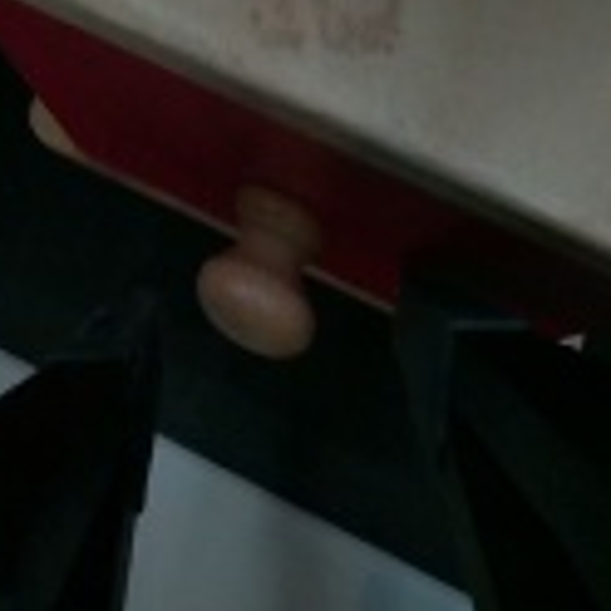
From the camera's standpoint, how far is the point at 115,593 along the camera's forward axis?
11.5cm

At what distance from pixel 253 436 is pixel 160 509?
0.023 metres

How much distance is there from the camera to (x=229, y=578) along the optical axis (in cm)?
16.6

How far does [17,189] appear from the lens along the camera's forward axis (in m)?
0.172

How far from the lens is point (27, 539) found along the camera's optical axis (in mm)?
78

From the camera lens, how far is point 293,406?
169 mm

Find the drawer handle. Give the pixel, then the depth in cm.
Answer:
(258, 293), 11.6 cm

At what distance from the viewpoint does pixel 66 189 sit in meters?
0.172

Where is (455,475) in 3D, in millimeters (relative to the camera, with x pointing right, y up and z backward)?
(24, -20, -128)

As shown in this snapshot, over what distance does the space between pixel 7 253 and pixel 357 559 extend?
0.092 m

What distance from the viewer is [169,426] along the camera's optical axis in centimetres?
16.9

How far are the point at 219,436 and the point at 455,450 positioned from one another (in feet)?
0.190

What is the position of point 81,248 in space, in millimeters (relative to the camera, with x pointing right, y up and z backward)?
(-51, 10, -171)

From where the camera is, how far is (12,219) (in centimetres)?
17.2

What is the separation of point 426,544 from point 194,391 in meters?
0.054
